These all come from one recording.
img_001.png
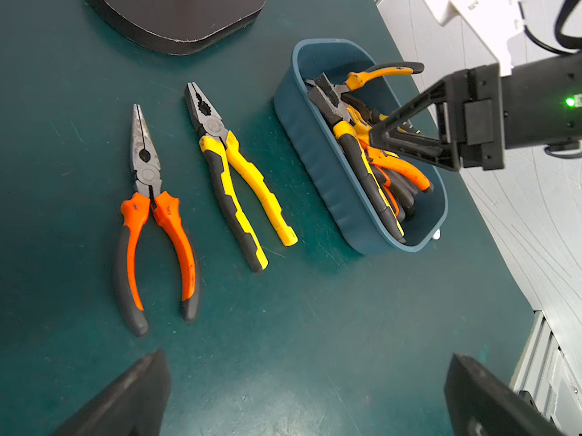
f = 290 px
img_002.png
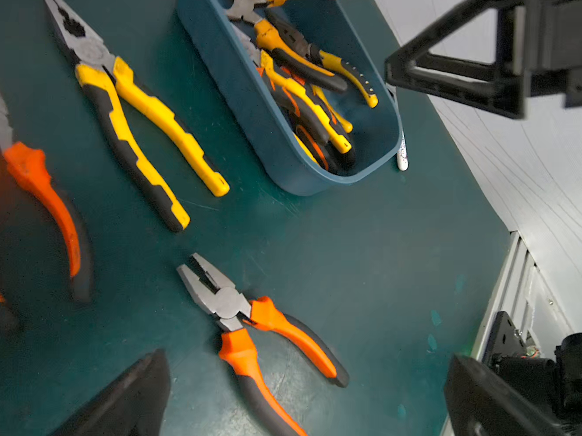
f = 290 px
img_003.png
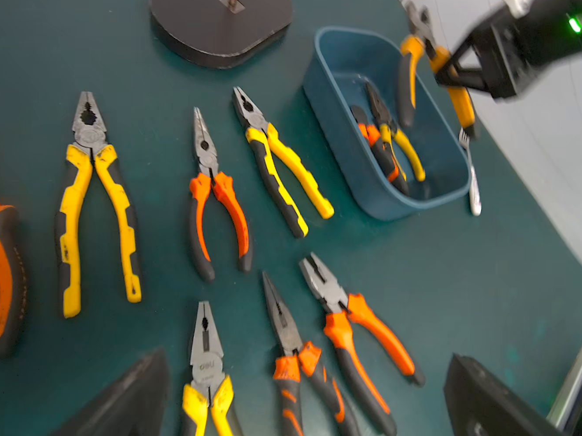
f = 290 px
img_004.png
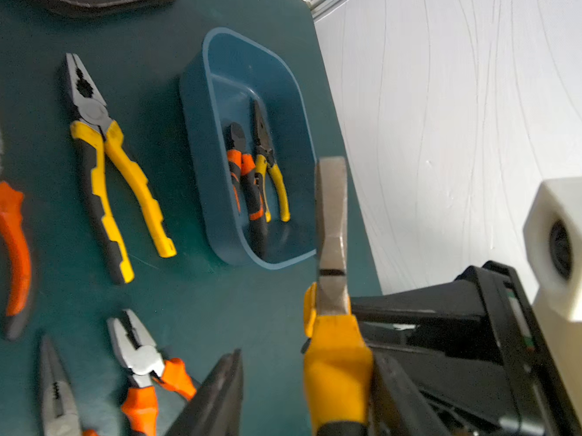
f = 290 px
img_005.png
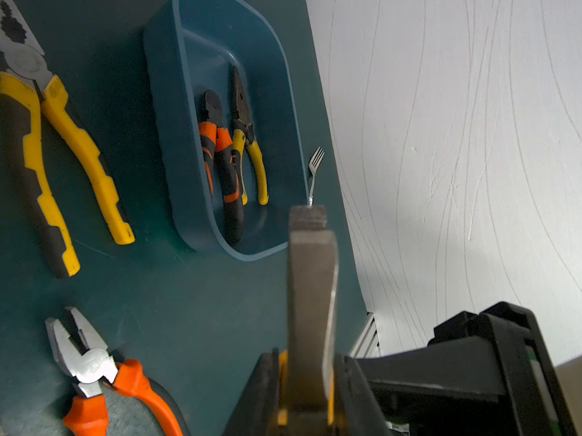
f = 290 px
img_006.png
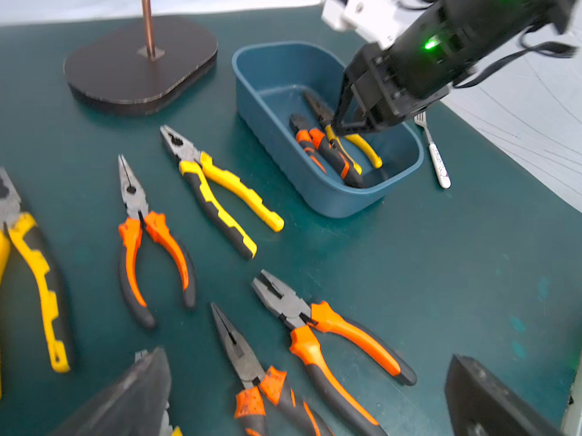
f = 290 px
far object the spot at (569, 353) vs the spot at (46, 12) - the spot at (46, 12)
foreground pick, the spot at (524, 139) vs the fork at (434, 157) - the fork at (434, 157)
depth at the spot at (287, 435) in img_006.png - 225 mm
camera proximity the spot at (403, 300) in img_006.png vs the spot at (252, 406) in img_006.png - the spot at (252, 406) in img_006.png
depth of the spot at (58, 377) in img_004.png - 206 mm
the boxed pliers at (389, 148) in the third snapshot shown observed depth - 398 mm
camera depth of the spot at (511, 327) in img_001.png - 483 mm
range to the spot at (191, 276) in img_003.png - 255 mm
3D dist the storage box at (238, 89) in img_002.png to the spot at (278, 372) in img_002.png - 214 mm
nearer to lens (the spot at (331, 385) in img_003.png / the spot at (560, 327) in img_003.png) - the spot at (331, 385) in img_003.png
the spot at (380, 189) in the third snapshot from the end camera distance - 660 mm
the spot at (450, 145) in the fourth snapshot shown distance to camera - 564 mm
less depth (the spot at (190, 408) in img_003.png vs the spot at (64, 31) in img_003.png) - the spot at (190, 408) in img_003.png
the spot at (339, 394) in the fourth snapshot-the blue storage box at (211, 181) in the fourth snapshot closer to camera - the spot at (339, 394) in the fourth snapshot
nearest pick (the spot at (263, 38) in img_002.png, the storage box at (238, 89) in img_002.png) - the storage box at (238, 89) in img_002.png
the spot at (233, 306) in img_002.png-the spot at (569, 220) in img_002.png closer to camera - the spot at (233, 306) in img_002.png
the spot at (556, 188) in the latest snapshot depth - 515 mm
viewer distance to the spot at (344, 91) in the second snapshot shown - 307 mm
